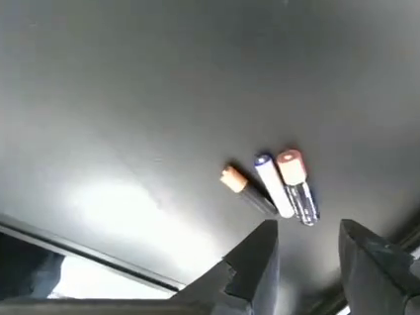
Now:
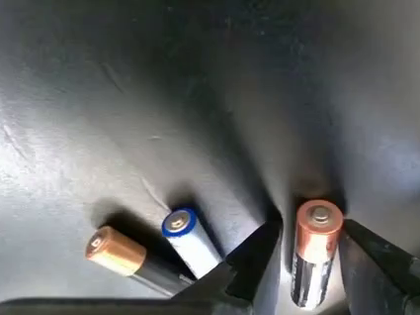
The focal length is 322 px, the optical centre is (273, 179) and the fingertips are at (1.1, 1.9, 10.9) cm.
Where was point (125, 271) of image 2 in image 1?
[236, 189]
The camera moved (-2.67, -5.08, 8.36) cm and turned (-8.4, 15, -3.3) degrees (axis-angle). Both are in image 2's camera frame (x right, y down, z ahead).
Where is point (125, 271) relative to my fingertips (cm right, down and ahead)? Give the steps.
Match in image 1: (236, 189)
Lens distortion: small
Without the rotation = (236, 189) rotated by (8.4, -15, 3.3) degrees = (146, 136)
Shift in y = 136 - 271 = -135 px
Pixels from centre = 136 - 179 = -43 px
Depth = (focal length * move down - pixels from centre * move ahead) / shift = (322 * (-5.08) - (-43) * 8.36) / (-135) = (-1635.76 - (-359.48)) / (-135) = -1276.28 / (-135) = 9.5 cm
Right of the camera = (x - centre x) * depth / focal length = (125 - 273) * 9.5 / 322 = -4.4 cm
Down from the camera = (y - centre y) * depth / focal length = (271 - 179) * 9.5 / 322 = 2.7 cm
From the fingertips = (right, down, depth) - fingertips = (-4.4, 2.7, 9.5) - (1.1, 1.9, 10.9) = (-5.5, 0.8, -1.4) cm
Between the fingers? no
